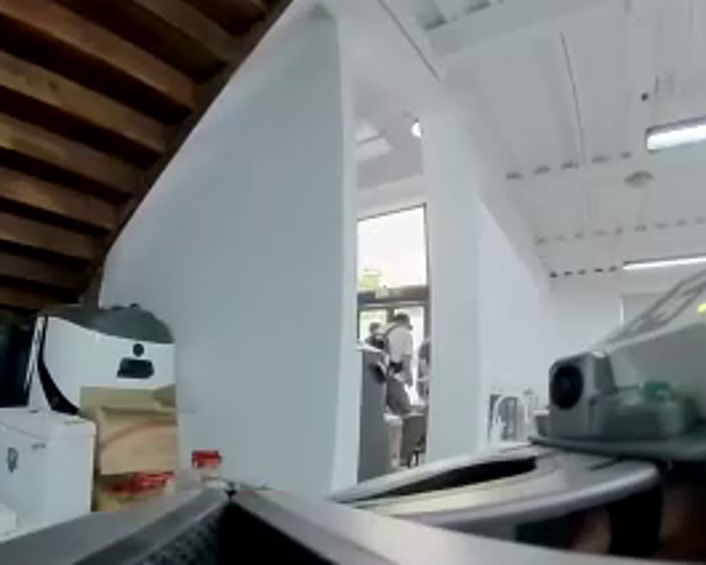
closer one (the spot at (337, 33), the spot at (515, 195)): the spot at (337, 33)
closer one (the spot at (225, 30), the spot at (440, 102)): the spot at (225, 30)
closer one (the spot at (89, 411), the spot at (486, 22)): the spot at (89, 411)
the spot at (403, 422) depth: 2.37 m
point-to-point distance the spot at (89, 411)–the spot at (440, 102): 2.24 m
